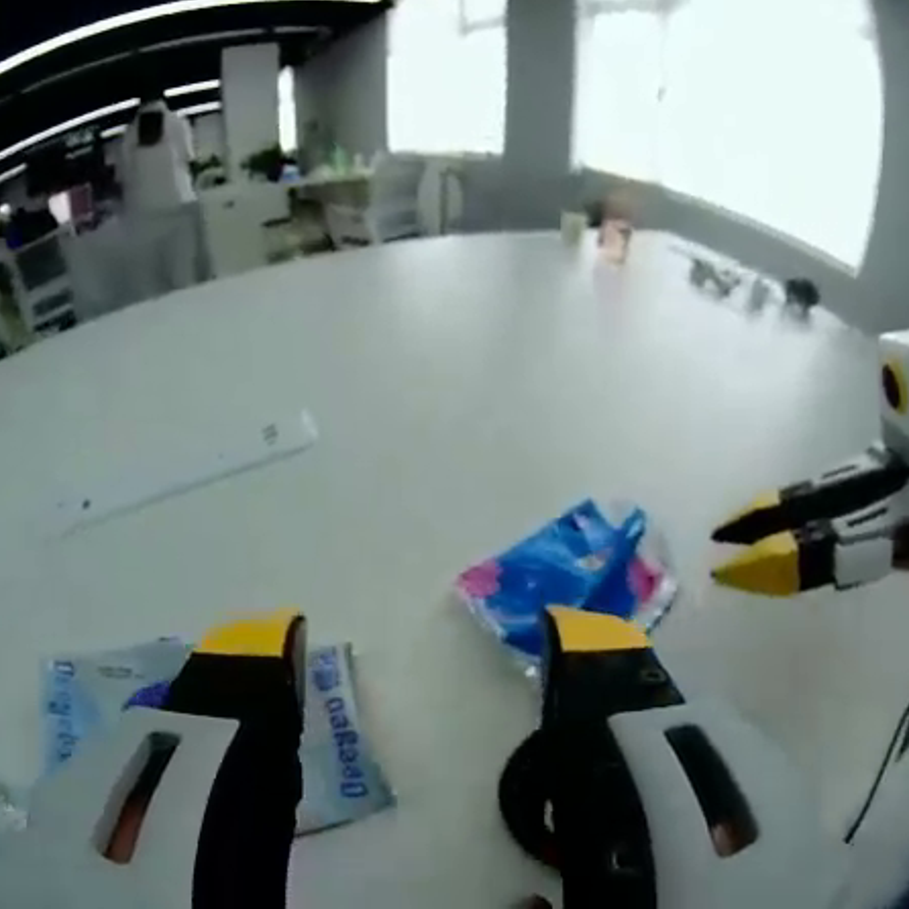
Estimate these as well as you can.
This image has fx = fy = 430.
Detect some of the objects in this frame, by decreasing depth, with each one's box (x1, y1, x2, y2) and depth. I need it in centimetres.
1. green potted plant: [243, 143, 291, 181]; 262.3 cm
2. white chair: [324, 155, 426, 249]; 247.5 cm
3. white ruler: [45, 410, 318, 536]; 34.2 cm
4. blue snack bag: [457, 499, 675, 664]; 26.0 cm
5. blue snack bag: [43, 638, 395, 836]; 16.3 cm

